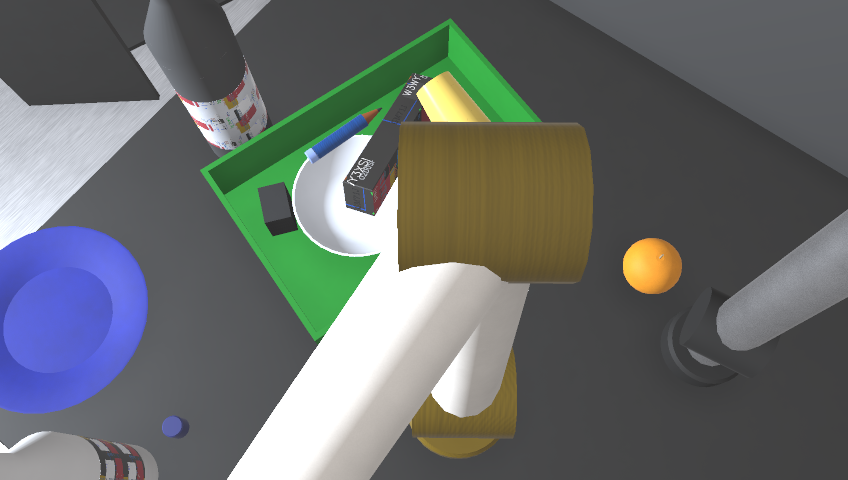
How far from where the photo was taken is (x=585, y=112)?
961 mm

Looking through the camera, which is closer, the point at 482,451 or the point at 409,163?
the point at 409,163

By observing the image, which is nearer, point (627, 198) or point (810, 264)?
point (810, 264)

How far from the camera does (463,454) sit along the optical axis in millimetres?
775

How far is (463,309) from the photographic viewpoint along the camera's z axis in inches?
14.88

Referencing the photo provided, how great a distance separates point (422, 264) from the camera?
371 millimetres

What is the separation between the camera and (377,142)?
0.828 metres

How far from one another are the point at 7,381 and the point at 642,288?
0.765m

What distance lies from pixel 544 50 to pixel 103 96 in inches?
47.01

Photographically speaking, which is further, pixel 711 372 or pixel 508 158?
pixel 711 372

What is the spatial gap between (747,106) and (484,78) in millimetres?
357

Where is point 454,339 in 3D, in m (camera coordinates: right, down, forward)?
(0.017, 0.055, 0.385)

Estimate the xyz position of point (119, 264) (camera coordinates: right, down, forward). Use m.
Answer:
(-0.382, 0.031, 0.875)

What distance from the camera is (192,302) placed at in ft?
2.863

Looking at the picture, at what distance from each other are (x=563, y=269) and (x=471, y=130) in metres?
0.089

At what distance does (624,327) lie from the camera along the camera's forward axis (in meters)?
0.857

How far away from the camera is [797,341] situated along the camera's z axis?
0.850m
